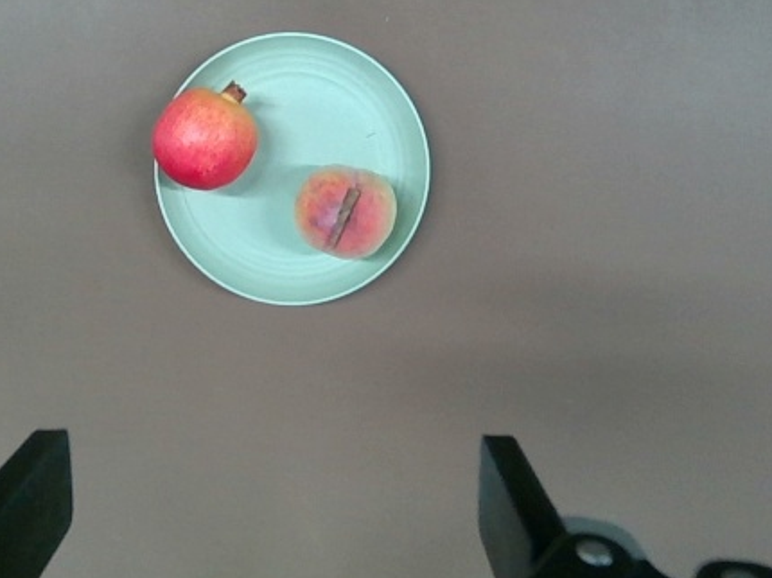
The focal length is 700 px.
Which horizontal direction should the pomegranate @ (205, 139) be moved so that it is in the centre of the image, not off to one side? Right.
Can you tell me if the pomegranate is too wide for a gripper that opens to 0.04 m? Yep.
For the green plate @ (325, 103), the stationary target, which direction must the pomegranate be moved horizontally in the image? Right.
